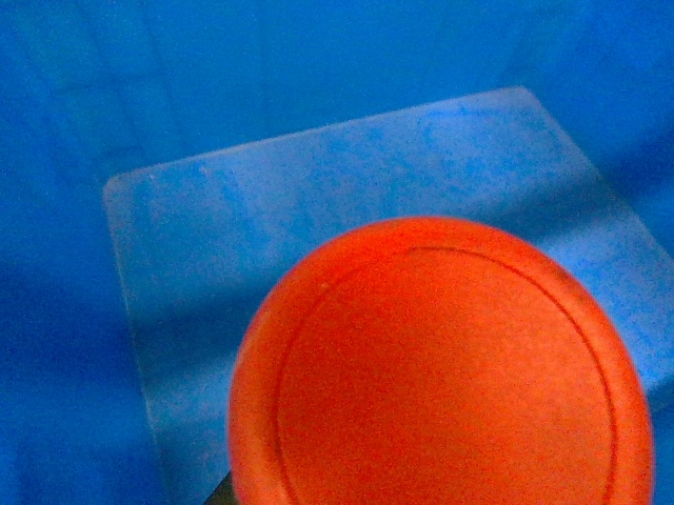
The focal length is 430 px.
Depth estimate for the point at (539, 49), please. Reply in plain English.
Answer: Depth: 377 mm.
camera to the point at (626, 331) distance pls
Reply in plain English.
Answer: It's roughly 308 mm from the lens.
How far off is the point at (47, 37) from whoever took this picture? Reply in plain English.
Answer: Approximately 214 mm.
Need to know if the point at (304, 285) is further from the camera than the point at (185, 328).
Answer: no
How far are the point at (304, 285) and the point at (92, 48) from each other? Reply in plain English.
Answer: I'd say 236 mm.
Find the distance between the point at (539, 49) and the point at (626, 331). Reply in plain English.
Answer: About 253 mm, straight-line.
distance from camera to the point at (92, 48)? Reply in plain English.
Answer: Depth: 227 mm.
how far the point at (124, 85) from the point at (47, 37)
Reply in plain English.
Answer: They're about 43 mm apart.
